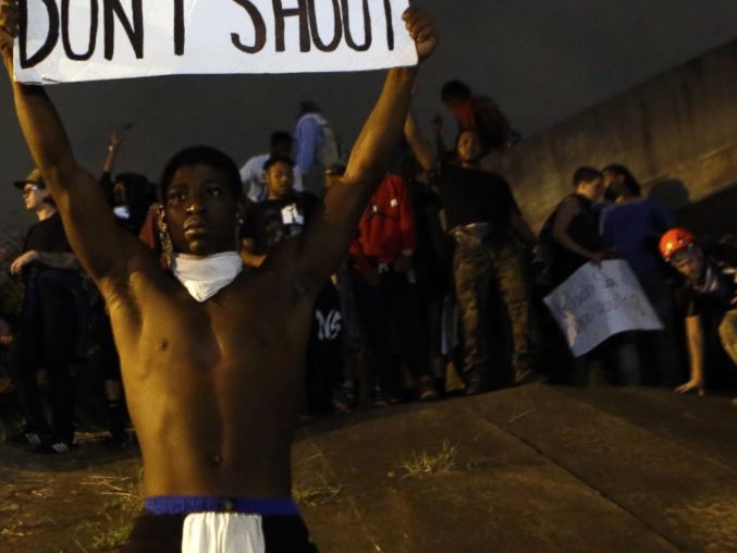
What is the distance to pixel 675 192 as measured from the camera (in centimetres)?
1182

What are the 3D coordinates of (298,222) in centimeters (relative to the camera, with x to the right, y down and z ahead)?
(-42, -32, 798)

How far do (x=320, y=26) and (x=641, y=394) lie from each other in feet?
14.7

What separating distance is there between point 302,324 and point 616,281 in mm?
6054

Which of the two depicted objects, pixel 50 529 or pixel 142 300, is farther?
pixel 50 529

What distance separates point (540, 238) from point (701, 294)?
1333mm

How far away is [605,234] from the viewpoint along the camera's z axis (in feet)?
30.5

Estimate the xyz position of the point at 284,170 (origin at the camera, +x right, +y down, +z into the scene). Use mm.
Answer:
(-539, -679, 8559)

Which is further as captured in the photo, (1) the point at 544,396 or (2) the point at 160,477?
(1) the point at 544,396

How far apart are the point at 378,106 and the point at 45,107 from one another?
90 cm

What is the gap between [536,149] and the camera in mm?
12740

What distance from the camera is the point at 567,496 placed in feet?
19.6

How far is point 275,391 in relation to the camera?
2.98m

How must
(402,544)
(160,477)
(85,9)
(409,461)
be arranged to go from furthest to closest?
(409,461) > (402,544) > (85,9) > (160,477)

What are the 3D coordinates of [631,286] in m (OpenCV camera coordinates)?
(1.70, 0.07, 8.93)

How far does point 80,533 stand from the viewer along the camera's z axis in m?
5.90

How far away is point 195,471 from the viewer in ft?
9.21

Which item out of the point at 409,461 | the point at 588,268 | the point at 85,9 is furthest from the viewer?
the point at 588,268

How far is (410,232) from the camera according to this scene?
8875 millimetres

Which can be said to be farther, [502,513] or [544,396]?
[544,396]

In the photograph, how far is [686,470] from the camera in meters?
6.31

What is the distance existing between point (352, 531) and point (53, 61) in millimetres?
2610

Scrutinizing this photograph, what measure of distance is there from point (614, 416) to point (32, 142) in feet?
14.8
